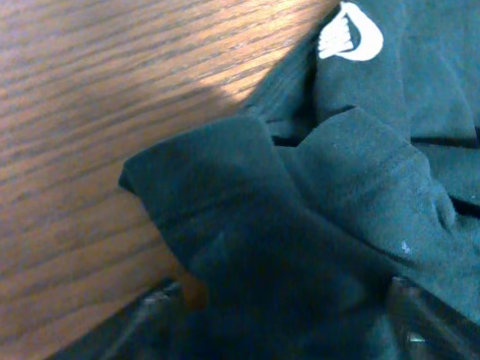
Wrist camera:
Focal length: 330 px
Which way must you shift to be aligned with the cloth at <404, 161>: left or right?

Right.

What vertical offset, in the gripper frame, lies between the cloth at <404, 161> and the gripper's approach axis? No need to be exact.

32 mm up.

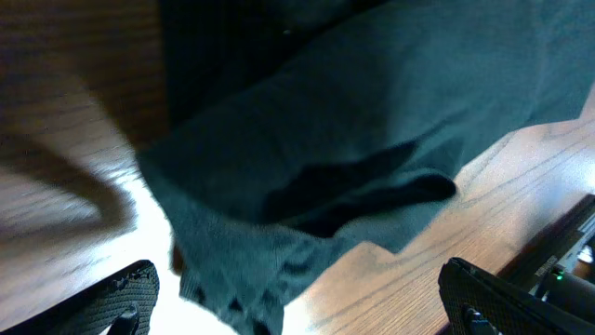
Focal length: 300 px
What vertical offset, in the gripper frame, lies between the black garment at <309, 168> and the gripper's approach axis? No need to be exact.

36 mm up.

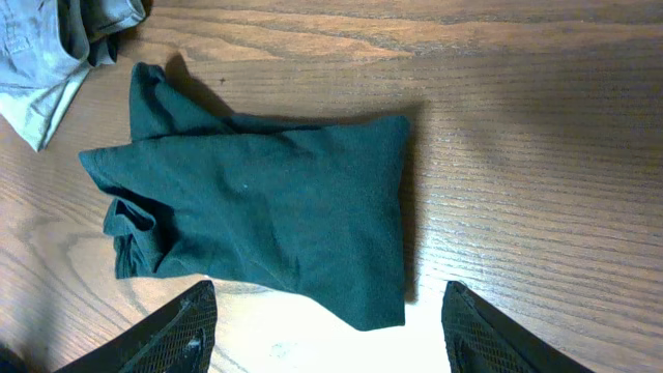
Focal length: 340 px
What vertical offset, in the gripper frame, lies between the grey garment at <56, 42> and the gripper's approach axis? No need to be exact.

63 mm up.

